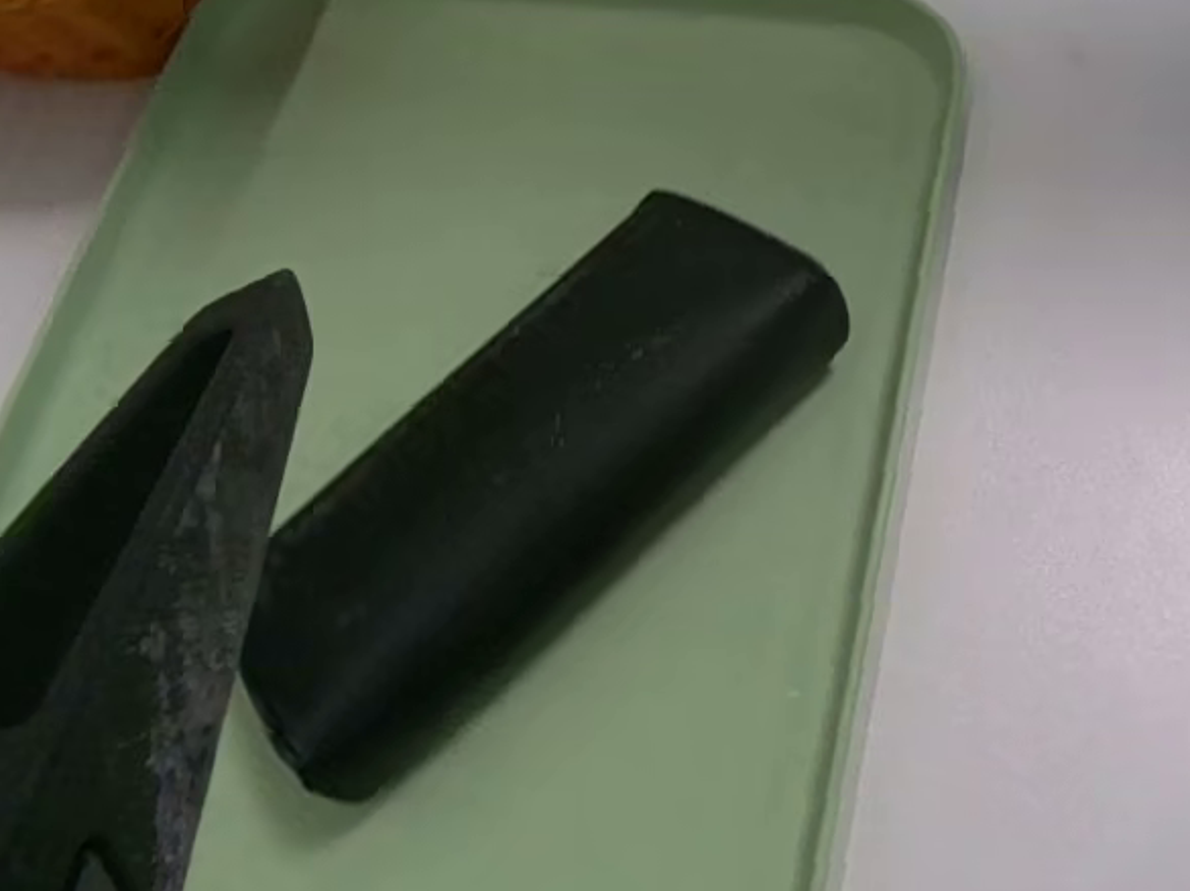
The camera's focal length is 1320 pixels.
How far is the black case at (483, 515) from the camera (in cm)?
32.6
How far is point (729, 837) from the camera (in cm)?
32.0
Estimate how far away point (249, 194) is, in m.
0.432
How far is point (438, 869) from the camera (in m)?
0.328
